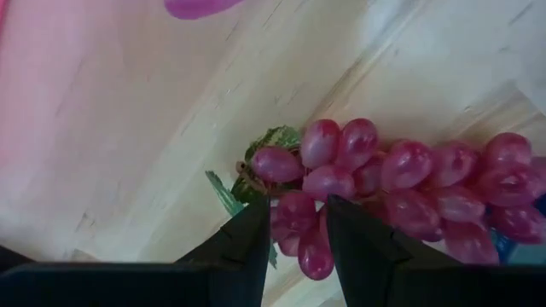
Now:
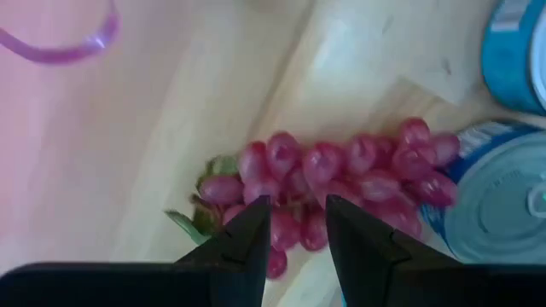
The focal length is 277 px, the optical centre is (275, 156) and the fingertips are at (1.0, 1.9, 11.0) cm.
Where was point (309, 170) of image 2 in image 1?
[389, 171]
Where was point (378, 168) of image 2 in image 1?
[460, 184]
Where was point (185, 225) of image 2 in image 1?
[224, 191]
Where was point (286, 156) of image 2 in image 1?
[364, 149]
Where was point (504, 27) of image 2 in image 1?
out of view
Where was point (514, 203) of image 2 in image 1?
out of view
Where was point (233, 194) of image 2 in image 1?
[288, 173]
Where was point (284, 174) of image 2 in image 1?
[356, 167]
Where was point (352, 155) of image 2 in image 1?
[444, 166]
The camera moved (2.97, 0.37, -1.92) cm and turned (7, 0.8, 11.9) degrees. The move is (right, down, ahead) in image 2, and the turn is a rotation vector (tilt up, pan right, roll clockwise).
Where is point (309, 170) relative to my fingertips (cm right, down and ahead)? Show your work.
Match in image 1: (389, 171)
Lens distortion: small
Without the rotation = (389, 171) rotated by (-7, -0.8, -11.9) degrees = (390, 181)
Disparity in x = 390 - 309 = 81 px
Pixels from centre = 390 - 275 = 115 px
Depth = (focal length × move right - pixels from centre × move ahead) / disparity = (277 × 2.97 - 115 × (-1.92)) / 81 = (822.69 - (-220.8)) / 81 = 1043.49 / 81 = 12.9 cm
Right of the camera = (x - centre x) × depth / focal length = (309 - 275) × 12.9 / 277 = 1.6 cm
Down from the camera = (y - centre y) × depth / focal length = (170 - 156) × 12.9 / 277 = 0.7 cm
From the fingertips = (right, down, depth) - fingertips = (1.6, 0.7, 12.9) - (1.0, 1.9, 11.0) = (0.6, -1.2, 1.9) cm
If I closed now, would that point be between the fingertips? no
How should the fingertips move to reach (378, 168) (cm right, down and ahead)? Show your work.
Match in image 1: (460, 184)
Lens distortion: small
Without the rotation = (460, 184) rotated by (-7, -0.8, -11.9) degrees = (462, 179)
Disparity in x = 462 - 378 = 84 px
Pixels from centre = 462 - 275 = 187 px
Depth = (focal length × move right - pixels from centre × move ahead) / disparity = (277 × 2.97 - 187 × (-1.92)) / 84 = (822.69 - (-359.04)) / 84 = 1181.73 / 84 = 14.1 cm
Right of the camera = (x - centre x) × depth / focal length = (378 - 275) × 14.1 / 277 = 5.2 cm
Down from the camera = (y - centre y) × depth / focal length = (168 - 156) × 14.1 / 277 = 0.6 cm
From the fingertips = (right, down, depth) - fingertips = (5.2, 0.6, 14.1) - (1.0, 1.9, 11.0) = (4.2, -1.3, 3.1) cm
If I closed now, would that point be between the fingertips? no
